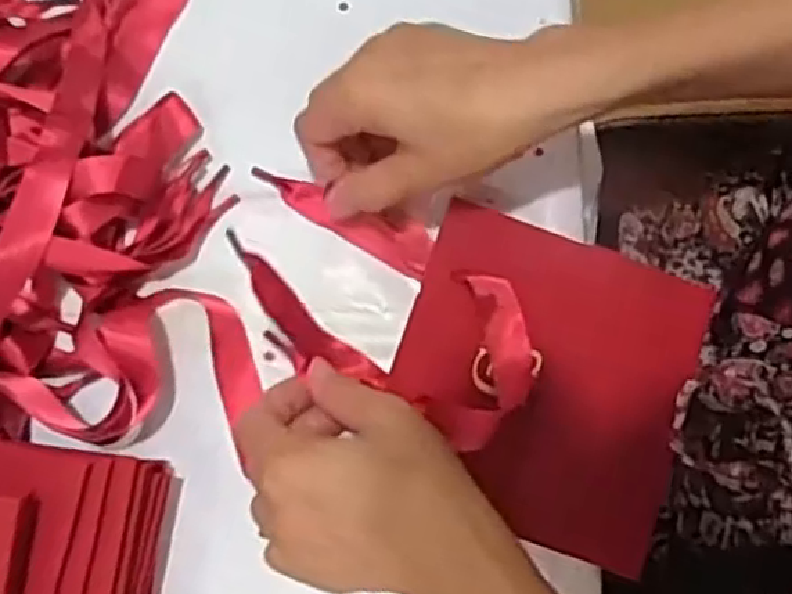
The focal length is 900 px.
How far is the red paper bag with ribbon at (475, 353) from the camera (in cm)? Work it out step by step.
Edge pixels: (235, 251), (672, 415)
Actual span ≈ 21.7 cm
Span in pixels = √((672 - 235)² + (415 - 251)²) = 467 px
Depth = focal length × actual span / span in pixels = 900 × 21.7 / 467 = 41.8 cm
